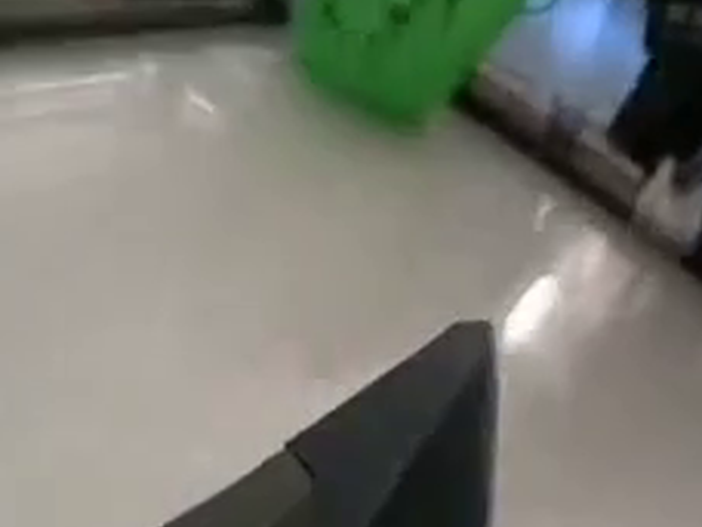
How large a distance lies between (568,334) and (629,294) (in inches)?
4.40

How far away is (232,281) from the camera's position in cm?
43.1

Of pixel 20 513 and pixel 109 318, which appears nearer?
pixel 20 513

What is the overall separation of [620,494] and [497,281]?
155 millimetres

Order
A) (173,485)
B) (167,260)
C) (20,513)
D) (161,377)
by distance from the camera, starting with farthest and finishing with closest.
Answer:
(167,260), (161,377), (173,485), (20,513)

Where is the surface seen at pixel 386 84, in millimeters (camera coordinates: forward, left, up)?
(652, -25, 116)

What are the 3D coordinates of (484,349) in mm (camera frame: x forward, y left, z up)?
(99, -14, -9)

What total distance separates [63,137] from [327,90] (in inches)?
9.18

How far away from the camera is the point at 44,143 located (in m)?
0.451

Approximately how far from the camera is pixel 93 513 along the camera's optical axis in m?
0.305

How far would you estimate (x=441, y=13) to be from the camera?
615 millimetres

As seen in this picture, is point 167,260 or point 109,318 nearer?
point 109,318

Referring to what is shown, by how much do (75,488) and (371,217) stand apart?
0.263 meters

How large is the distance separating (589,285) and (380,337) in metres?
0.206

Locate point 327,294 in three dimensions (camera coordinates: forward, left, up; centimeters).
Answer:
(45.9, 0.8, -1.3)

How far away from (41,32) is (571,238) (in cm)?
33.8

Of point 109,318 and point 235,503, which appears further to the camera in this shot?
point 109,318

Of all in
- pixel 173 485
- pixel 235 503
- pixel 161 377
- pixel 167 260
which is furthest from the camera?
pixel 167 260

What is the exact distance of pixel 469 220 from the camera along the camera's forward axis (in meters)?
0.602

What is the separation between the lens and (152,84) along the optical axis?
545 mm

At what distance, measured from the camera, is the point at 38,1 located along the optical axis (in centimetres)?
53.1

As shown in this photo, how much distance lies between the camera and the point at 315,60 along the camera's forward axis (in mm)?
659

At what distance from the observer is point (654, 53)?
0.580 meters
